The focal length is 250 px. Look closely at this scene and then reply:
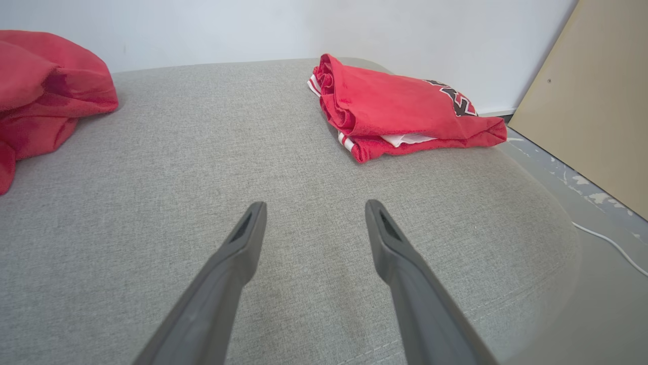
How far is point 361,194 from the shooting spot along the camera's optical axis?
0.685ft

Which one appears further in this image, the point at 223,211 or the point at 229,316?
the point at 223,211

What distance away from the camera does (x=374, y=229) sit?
9.6 cm

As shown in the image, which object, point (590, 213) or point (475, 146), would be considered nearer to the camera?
point (475, 146)

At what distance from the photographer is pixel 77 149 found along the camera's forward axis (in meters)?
0.21

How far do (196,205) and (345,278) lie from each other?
12.3 cm

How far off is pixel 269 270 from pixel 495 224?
0.19m

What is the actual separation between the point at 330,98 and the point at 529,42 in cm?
90.3

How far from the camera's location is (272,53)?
0.58 m

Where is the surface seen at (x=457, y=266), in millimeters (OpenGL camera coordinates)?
(98, -47, -179)

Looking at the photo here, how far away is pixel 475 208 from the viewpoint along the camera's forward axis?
214 mm

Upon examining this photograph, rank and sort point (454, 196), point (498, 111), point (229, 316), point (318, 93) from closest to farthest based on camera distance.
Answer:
point (229, 316) → point (454, 196) → point (318, 93) → point (498, 111)

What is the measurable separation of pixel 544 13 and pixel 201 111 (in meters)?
1.02

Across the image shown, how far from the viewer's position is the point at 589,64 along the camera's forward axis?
683 millimetres

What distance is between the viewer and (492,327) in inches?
6.41

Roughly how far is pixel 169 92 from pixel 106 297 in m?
0.25

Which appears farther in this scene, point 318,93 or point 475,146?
point 318,93

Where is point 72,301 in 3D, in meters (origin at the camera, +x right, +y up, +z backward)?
(-0.150, -0.060, -0.140)

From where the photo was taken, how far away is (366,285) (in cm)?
16.2

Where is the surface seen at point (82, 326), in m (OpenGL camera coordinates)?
(-0.137, -0.071, -0.133)

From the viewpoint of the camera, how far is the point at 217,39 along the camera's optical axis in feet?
1.72

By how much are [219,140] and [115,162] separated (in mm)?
87

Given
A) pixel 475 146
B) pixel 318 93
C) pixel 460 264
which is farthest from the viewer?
pixel 318 93
